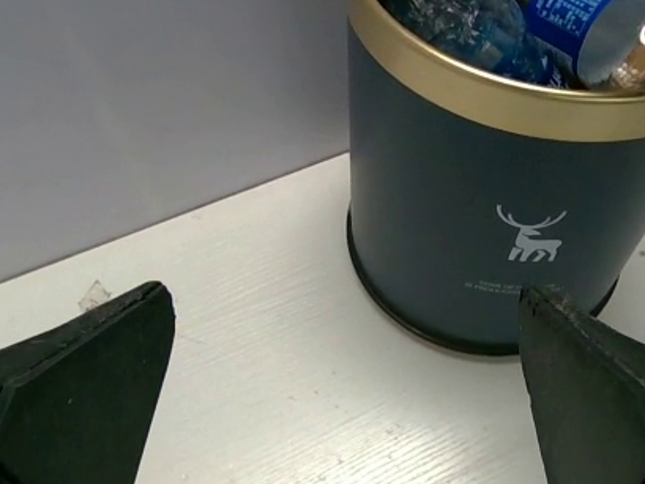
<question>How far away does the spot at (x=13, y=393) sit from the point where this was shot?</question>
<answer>8.7 cm</answer>
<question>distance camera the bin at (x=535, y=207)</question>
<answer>31.4 cm</answer>
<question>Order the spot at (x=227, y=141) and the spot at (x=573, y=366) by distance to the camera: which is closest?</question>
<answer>the spot at (x=573, y=366)</answer>
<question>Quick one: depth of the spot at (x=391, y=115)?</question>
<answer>32.1 cm</answer>
